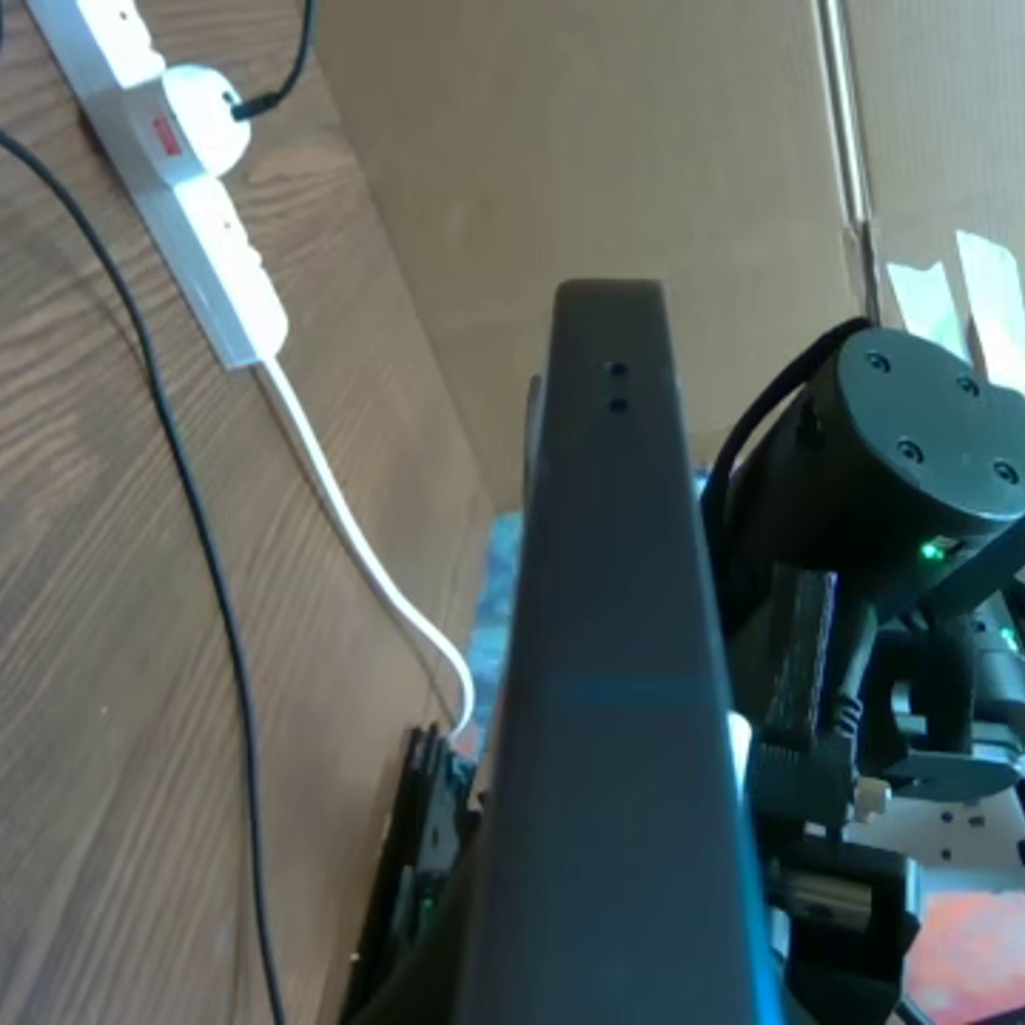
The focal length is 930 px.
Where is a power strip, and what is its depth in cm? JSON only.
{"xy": [158, 109], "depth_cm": 43.4}
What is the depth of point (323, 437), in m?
0.629
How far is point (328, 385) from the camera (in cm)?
66.1
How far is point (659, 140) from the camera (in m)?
0.836
